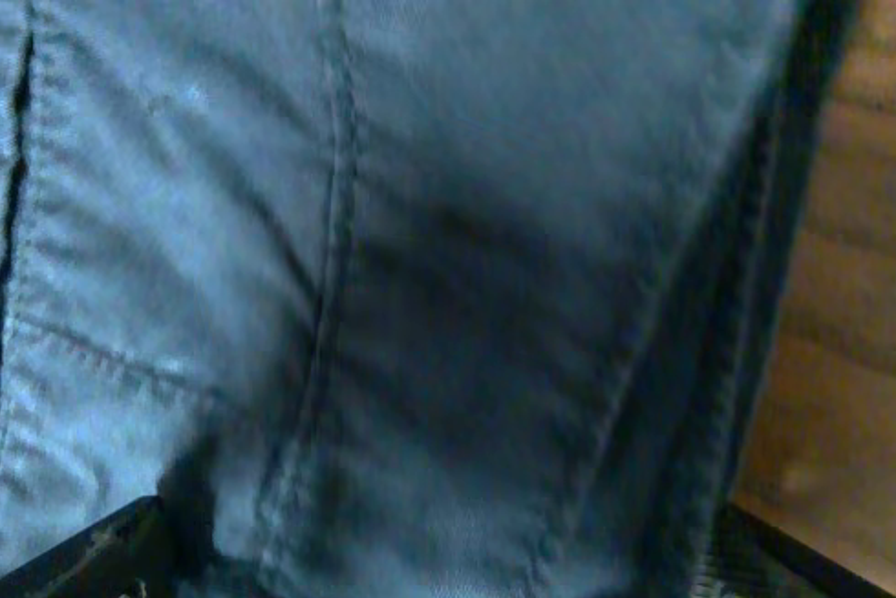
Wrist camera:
<question>wrist camera: gripper needs up or down to point at the blue garment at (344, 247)?
[A] up [B] down</question>
<answer>[A]</answer>
<question>Determine the left-right offset of the blue garment from the fingertips. (in mm)</question>
<answer>Left: 11mm</answer>
<question>Please estimate how far the blue garment lies ahead of the gripper tips along its pointing axis. (in mm)</question>
<answer>11mm</answer>
